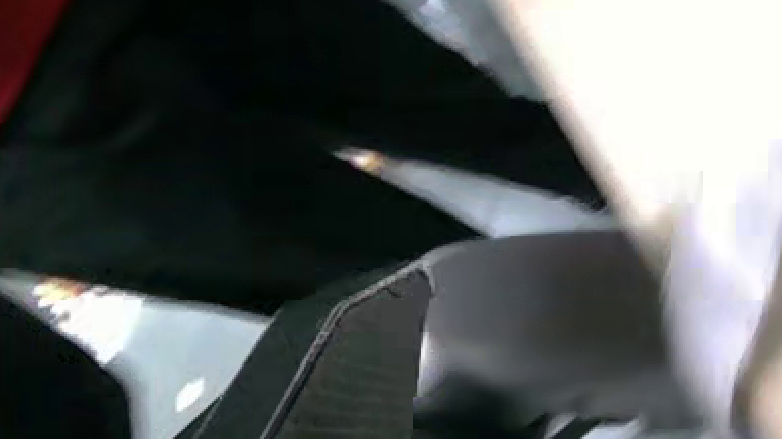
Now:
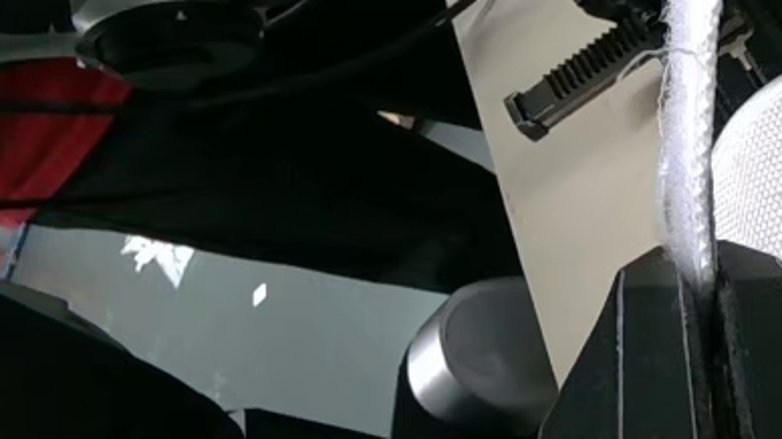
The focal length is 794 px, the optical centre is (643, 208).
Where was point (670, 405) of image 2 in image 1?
on the gripper
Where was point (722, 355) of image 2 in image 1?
on the gripper
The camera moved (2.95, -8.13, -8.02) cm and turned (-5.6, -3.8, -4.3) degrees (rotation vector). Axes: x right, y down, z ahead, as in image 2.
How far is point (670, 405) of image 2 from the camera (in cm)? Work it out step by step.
In image 1: it moves with the camera, so can't triangulate
Depth ~ 6.6 cm
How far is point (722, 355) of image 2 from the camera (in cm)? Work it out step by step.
In image 1: it moves with the camera, so can't triangulate
Depth ~ 7.7 cm
